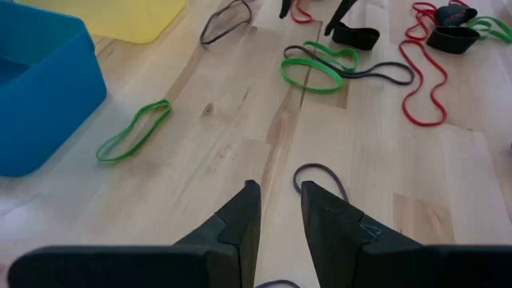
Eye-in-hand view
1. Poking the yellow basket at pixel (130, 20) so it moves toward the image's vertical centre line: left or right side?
left
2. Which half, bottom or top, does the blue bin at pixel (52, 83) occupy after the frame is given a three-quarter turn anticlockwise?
top
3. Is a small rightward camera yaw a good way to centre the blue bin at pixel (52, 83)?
no
